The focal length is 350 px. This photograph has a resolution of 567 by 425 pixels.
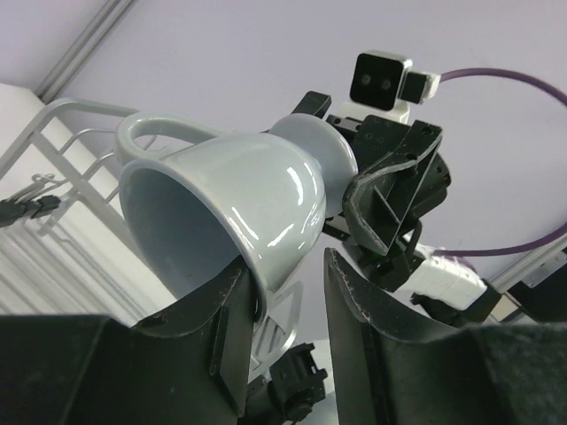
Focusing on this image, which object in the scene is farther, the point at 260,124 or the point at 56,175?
the point at 260,124

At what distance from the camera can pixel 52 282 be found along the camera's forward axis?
0.451 meters

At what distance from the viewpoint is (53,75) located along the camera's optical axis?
78.0 cm

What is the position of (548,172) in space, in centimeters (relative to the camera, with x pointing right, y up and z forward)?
(55.3, 8.7, 72.6)

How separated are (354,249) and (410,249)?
59 mm

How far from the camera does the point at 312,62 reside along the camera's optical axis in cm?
73.5

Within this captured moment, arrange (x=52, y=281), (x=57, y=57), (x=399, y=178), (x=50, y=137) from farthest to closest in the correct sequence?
(x=57, y=57), (x=50, y=137), (x=52, y=281), (x=399, y=178)

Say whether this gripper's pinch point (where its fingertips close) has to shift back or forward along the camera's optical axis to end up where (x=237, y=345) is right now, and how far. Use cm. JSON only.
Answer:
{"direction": "back", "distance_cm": 4.8}

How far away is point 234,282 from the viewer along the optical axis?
0.343ft

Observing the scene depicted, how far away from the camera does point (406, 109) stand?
298 mm

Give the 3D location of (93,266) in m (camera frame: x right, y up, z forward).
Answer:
(-0.295, -0.082, 0.520)

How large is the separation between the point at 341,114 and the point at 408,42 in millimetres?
519

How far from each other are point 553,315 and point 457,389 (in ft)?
3.271

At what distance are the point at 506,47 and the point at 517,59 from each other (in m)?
0.034

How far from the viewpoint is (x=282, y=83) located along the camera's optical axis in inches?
29.53

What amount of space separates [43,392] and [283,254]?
0.356ft

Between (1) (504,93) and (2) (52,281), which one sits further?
(1) (504,93)

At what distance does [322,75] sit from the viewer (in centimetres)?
73.8

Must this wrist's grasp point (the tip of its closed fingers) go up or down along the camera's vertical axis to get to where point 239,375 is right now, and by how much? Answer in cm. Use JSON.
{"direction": "down", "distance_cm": 3.0}

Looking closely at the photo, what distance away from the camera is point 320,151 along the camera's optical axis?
0.600 ft

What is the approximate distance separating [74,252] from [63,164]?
0.260 m

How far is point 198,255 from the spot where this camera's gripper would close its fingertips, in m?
0.052

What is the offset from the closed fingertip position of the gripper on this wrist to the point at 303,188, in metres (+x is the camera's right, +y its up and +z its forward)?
(0.006, 0.030, 0.003)

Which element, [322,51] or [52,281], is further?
[322,51]

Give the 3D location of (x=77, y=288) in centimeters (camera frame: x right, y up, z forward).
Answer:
(-29.0, -10.4, 47.3)

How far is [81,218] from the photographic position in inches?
23.01

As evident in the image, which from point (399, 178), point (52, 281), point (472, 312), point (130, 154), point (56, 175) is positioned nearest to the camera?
point (130, 154)
